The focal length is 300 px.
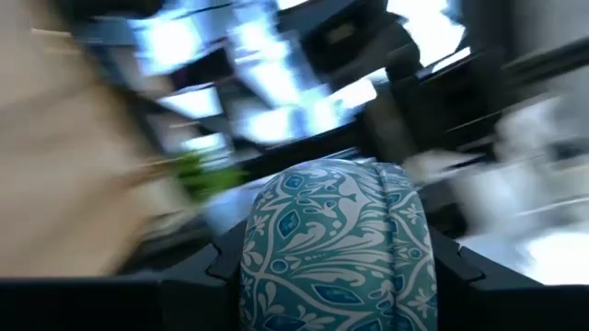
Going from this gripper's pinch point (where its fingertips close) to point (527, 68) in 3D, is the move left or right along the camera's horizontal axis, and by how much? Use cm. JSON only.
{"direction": "right", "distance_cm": 35.8}

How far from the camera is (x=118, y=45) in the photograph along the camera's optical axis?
533 mm

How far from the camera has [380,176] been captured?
72mm

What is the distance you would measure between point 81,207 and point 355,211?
452 mm

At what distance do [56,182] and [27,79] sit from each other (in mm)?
141

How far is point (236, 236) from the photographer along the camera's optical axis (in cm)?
8.0

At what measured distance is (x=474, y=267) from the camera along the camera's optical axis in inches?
2.49

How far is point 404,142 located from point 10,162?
42.1cm

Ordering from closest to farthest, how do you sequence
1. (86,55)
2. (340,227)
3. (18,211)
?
1. (340,227)
2. (18,211)
3. (86,55)

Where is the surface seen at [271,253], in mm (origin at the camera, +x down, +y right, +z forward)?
(18, -5, 62)

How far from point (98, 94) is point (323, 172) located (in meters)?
0.550

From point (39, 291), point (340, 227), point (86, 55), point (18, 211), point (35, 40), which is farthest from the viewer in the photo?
point (86, 55)

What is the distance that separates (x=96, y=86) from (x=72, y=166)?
160 mm

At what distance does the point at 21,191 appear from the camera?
0.335 m

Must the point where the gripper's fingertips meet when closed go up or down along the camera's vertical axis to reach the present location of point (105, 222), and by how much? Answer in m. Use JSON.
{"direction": "down", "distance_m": 0.058}

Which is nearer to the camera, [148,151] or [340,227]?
[340,227]

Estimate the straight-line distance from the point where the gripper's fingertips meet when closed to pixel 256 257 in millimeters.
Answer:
50

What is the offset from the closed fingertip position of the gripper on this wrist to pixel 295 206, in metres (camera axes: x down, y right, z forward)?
(-0.011, -0.010, -0.044)

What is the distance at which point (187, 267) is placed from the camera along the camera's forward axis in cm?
6.3

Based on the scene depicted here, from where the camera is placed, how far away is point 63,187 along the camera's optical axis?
1.255 ft

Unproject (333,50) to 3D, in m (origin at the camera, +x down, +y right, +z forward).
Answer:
(-0.088, 0.027, 0.220)

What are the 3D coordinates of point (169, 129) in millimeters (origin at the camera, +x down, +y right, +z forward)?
(-81, -262, 610)

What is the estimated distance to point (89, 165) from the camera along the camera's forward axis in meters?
0.429

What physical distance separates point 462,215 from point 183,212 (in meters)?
0.448

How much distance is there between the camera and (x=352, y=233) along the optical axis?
0.060m

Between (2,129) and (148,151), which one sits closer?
(2,129)
